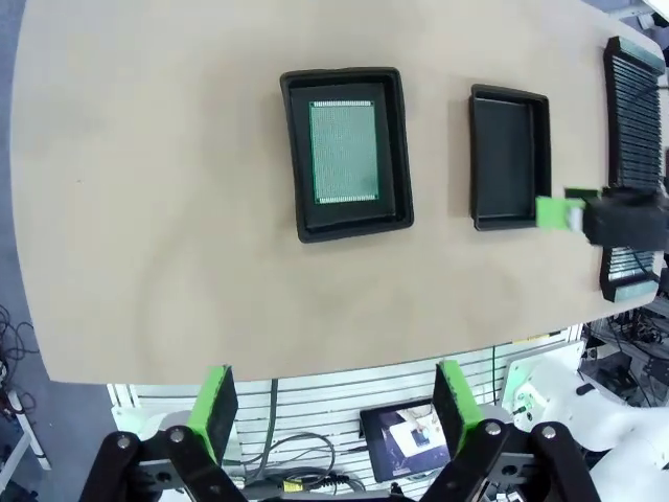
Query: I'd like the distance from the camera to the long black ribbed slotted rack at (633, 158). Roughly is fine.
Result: It's about 52 cm away.
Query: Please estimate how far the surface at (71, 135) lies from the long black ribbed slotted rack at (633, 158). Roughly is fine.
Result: Roughly 88 cm in a straight line.
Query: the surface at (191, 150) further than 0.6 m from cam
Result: nope
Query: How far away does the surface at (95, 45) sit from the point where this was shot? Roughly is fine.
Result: Approximately 34 cm.
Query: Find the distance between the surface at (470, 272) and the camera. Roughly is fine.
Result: 51 cm.
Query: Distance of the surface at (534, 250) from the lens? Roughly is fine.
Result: 53 cm or so.
